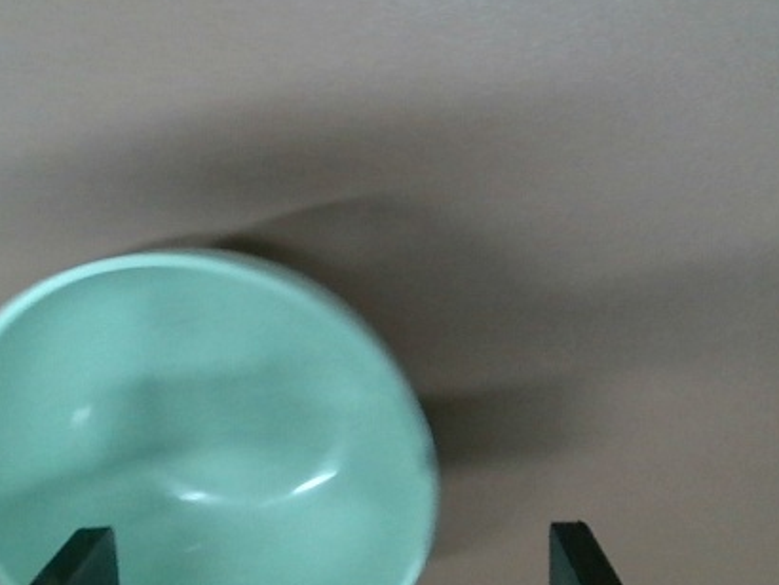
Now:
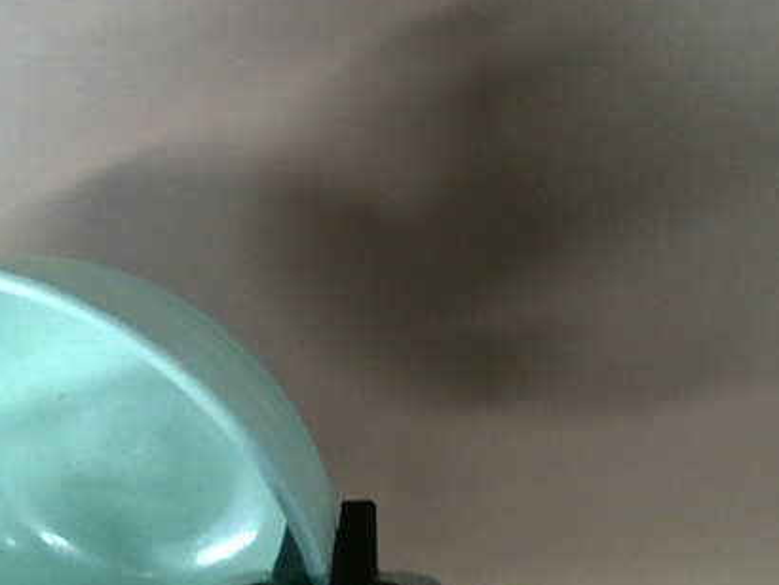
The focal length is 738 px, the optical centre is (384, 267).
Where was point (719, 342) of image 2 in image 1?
[576, 438]
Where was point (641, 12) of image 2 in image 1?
[550, 138]
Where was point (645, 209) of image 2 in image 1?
[530, 307]
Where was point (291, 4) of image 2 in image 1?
[255, 70]
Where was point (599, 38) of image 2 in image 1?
[514, 153]
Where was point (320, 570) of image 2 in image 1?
on the gripper
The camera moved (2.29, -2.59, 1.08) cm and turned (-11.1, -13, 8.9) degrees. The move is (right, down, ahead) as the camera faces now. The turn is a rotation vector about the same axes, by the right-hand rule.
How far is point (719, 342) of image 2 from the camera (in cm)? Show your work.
Same point in image 1: (576, 438)
Lens distortion: small
Without the rotation = (576, 438) rotated by (11.1, 13, -8.9) degrees = (778, 254)
Disparity in y = 254 - 342 = -88 px
Pixels from centre = 254 - 267 = -13 px
Depth = (focal length * move down - pixels from centre * move ahead) / disparity = (738 * (-2.59) - (-13) * 1.08) / (-88) = (-1911.42 - (-14.04)) / (-88) = -1897.38 / (-88) = 21.6 cm
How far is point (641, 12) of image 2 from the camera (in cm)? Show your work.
Same point in image 1: (550, 138)
Lens distortion: small
Without the rotation = (550, 138) rotated by (11.1, 13, -8.9) degrees = (717, -77)
Disparity in y = -77 - 12 = -89 px
Pixels from centre = -77 - 267 = -344 px
Depth = (focal length * move down - pixels from centre * move ahead) / disparity = (738 * (-2.59) - (-344) * 1.08) / (-89) = (-1911.42 - (-371.52)) / (-89) = -1539.9 / (-89) = 17.3 cm
